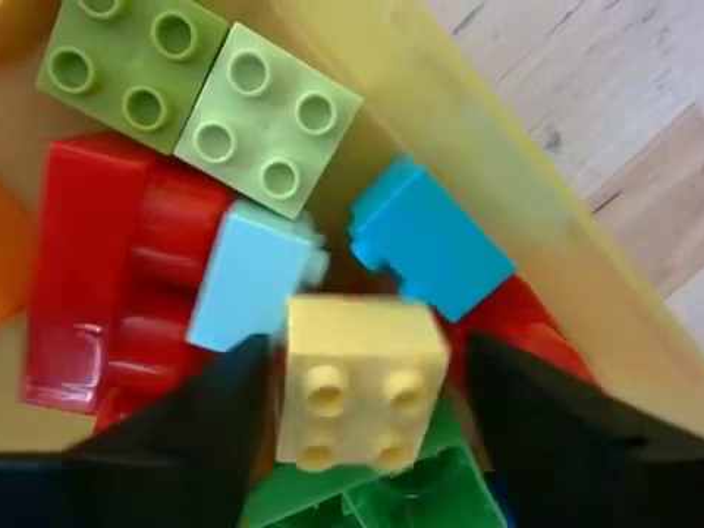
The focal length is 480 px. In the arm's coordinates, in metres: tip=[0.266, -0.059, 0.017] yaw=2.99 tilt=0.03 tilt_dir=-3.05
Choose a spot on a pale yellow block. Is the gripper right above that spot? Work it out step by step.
Pale yellow block: pixel (343, 385)
Spot straight below the gripper: (367, 351)
Error right in the picture: about -0.007 m
Error up in the picture: about 0.004 m
Picture right, in the arm's axes = (cos(yaw), sin(yaw)) = (cos(2.99), sin(2.99)) = (-0.989, 0.151)
Picture up, in the arm's axes = (-sin(yaw), cos(yaw)) = (-0.151, -0.989)
Move = error right * picture right + error up * picture up = -0.007 * (-0.989, 0.151) + 0.004 * (-0.151, -0.989) = (0.006, -0.005) m
Goal = tip + move = (0.266, -0.059) + (0.006, -0.005) = (0.272, -0.064) m
Distance to move = sqrt(0.006^2 + (-0.005)^2) = 0.008 m
Lined up (within 0.02 m)? 0.008 < 0.02, so yes
